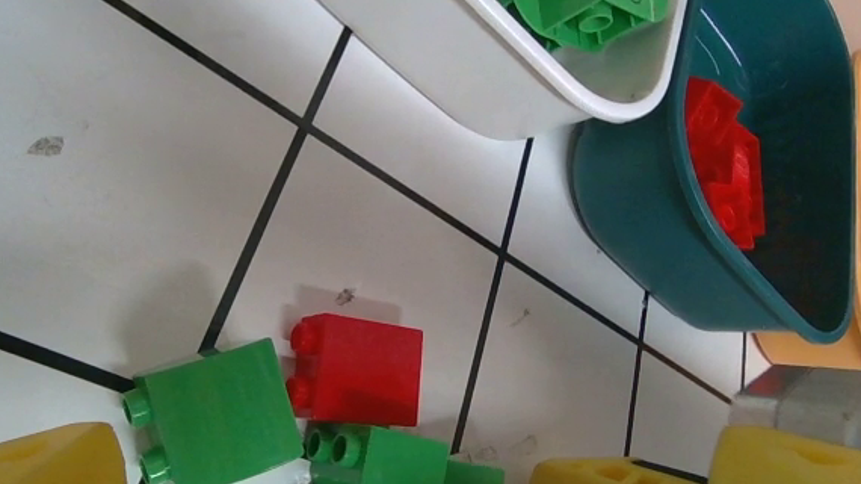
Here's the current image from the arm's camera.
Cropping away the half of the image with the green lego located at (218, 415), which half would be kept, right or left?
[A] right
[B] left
A
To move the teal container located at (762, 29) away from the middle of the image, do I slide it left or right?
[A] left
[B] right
B
